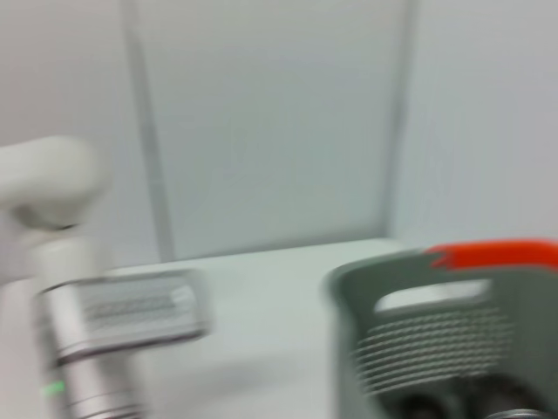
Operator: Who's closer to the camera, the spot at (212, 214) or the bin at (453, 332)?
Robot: The bin at (453, 332).
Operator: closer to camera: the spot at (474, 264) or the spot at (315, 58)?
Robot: The spot at (474, 264).
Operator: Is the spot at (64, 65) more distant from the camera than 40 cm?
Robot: Yes.
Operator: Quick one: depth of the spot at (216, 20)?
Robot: About 64.8 cm.
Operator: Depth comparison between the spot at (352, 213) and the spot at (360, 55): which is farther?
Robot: The spot at (352, 213).
